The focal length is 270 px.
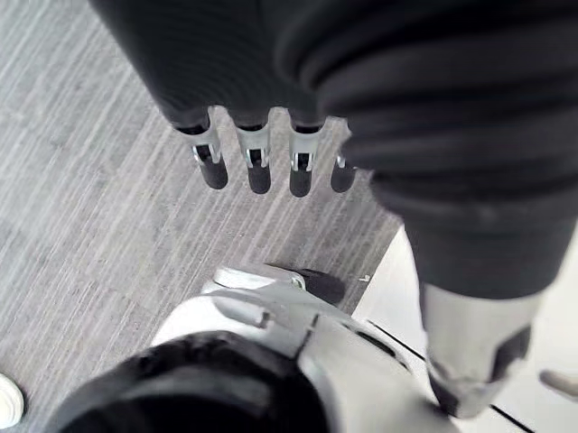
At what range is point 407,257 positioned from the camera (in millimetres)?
511

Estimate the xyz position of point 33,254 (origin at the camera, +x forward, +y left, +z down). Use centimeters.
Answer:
(61.9, 60.2, 6.9)

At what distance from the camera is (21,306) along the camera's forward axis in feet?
2.015

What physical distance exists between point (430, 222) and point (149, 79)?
8.7 cm

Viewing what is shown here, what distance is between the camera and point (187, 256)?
0.609 metres

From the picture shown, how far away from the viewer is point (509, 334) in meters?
0.071

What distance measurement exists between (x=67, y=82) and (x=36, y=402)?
0.745 m

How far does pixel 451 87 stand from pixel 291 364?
0.067 metres

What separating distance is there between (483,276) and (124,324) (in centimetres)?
72.6

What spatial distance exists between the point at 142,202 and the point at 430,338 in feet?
2.198

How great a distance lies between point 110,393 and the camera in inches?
1.86

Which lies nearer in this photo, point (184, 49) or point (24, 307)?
point (184, 49)

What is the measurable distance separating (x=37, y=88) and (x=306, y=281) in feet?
2.566

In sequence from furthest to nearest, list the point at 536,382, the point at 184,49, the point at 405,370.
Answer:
the point at 536,382
the point at 405,370
the point at 184,49

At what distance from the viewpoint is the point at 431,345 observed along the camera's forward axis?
0.083 meters

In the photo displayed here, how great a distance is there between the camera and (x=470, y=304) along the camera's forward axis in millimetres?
61

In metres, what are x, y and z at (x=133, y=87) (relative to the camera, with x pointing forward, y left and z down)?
(0.636, 0.383, -0.322)

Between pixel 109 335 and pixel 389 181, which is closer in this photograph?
pixel 389 181

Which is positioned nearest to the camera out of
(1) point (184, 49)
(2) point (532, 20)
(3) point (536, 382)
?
(2) point (532, 20)

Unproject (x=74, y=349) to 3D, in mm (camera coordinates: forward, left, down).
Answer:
(608, 500, 280)

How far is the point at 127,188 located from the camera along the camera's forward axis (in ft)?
2.039

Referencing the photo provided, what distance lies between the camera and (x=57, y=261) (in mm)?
617

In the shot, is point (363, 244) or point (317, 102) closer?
point (317, 102)
